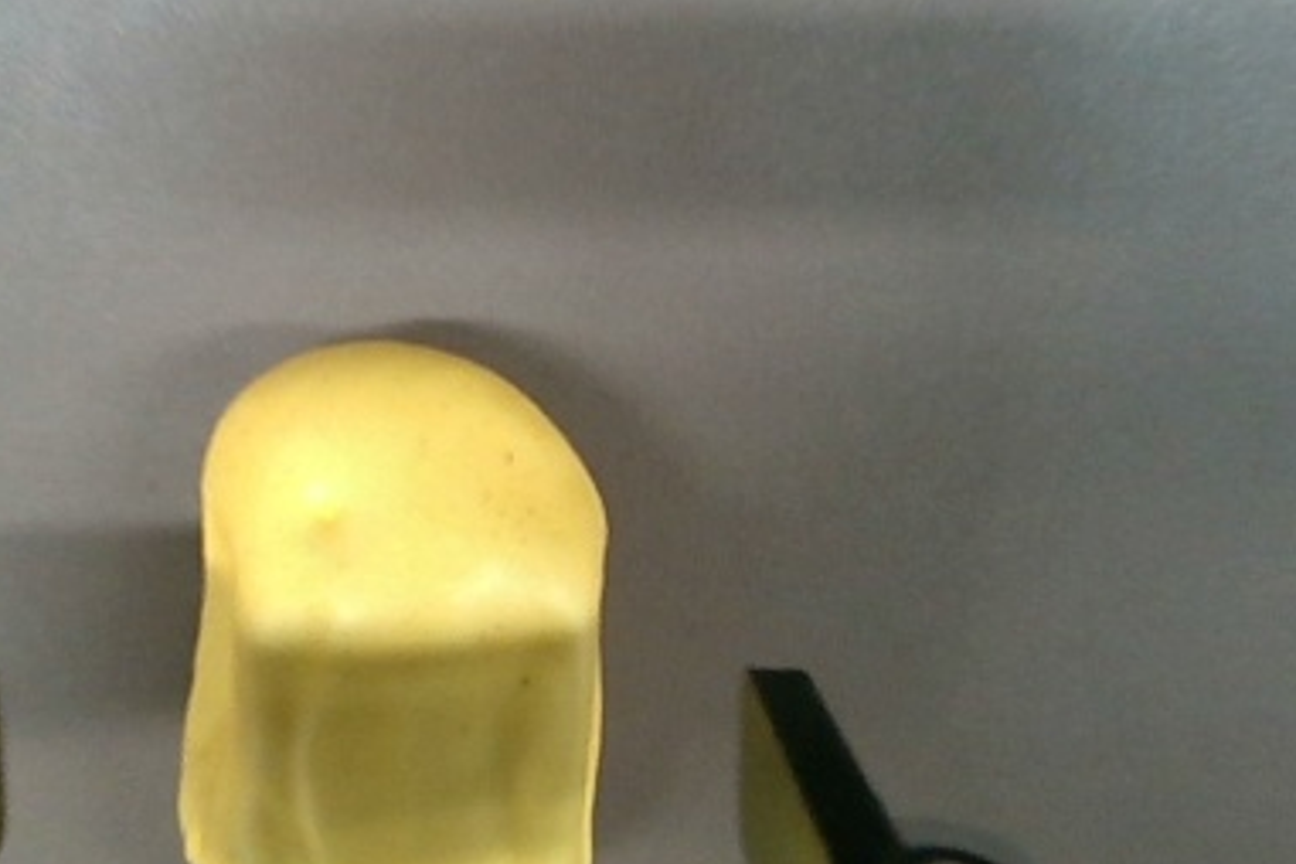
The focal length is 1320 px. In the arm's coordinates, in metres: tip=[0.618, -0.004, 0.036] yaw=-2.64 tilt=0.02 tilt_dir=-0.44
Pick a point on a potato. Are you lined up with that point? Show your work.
Potato: pixel (392, 722)
Going straight down, the gripper lands at: (373, 761)
Gap right in the picture ≈ 0.003 m
Gap up in the picture ≈ 0.006 m
Picture right, in the arm's axes = (cos(yaw), sin(yaw)) = (cos(-2.64), sin(-2.64)) = (-0.877, -0.481)
Picture up, in the arm's axes = (-sin(yaw), cos(yaw)) = (0.481, -0.877)
Move = gap right · picture right + gap up · picture up = 0.003 · (-0.877, -0.481) + 0.006 · (0.481, -0.877) = (0.000, -0.007) m
Goal = tip + move = (0.618, -0.004) + (0.000, -0.007) = (0.618, -0.011) m
Length of the move = √(0.000² + (-0.007)²) = 0.007 m
Lined up (within 0.02 m)? 0.007 < 0.02, so yes
